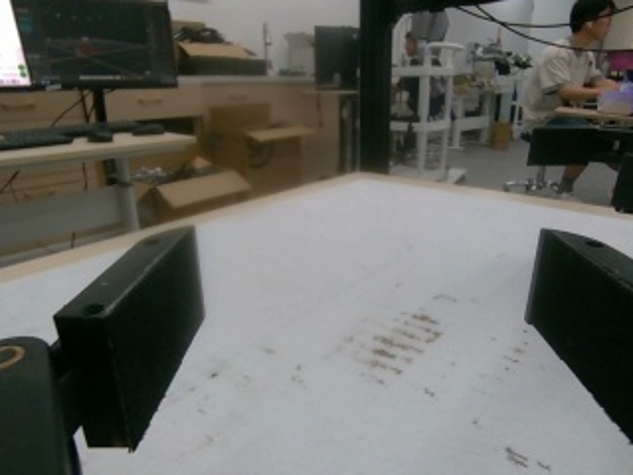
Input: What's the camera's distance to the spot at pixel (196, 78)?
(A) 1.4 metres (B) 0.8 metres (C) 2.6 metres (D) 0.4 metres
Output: C
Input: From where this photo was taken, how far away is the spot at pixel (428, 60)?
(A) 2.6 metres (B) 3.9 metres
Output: A
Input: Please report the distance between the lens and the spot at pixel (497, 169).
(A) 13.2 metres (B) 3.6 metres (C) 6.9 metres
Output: B
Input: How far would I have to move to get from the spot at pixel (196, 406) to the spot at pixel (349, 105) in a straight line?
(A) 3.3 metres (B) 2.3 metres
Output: A
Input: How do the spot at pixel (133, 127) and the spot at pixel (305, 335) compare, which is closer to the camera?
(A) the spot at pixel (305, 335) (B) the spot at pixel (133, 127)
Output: A
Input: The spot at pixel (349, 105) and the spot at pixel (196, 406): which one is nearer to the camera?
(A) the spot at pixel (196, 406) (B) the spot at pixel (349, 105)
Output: A
